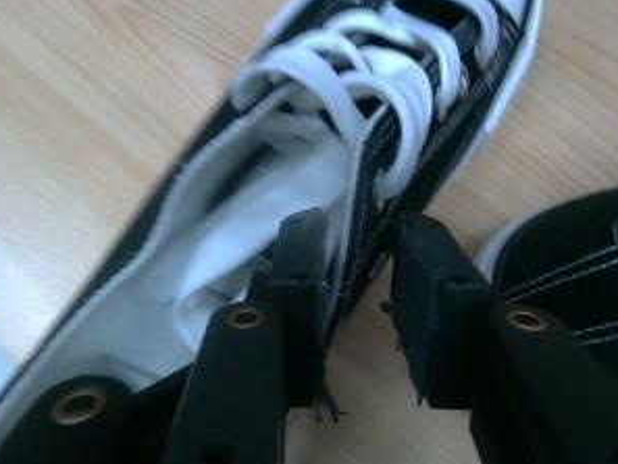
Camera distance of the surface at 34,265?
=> 6.3 inches
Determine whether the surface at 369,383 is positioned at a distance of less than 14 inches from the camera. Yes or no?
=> yes
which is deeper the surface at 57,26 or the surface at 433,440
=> the surface at 57,26
